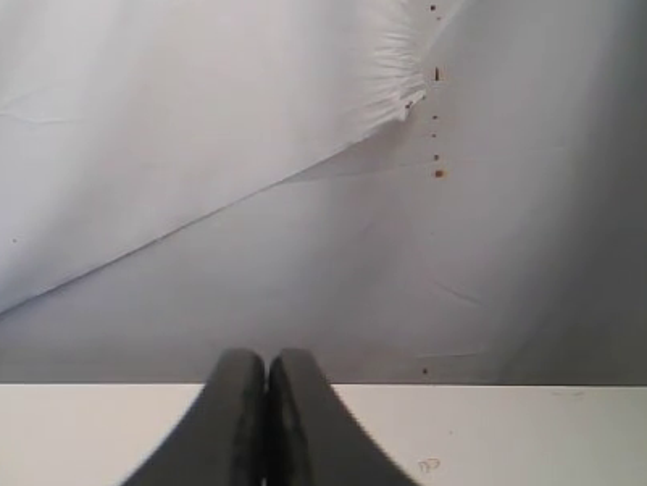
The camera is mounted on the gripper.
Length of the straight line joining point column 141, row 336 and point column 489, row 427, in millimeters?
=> ~516 millimeters
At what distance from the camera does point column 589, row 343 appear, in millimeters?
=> ~980 millimeters
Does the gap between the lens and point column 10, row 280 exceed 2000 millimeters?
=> no
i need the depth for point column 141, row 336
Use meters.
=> ~1.012 meters
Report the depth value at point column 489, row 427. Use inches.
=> ~25.5 inches
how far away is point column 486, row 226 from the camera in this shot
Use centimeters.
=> ~94.1 centimeters
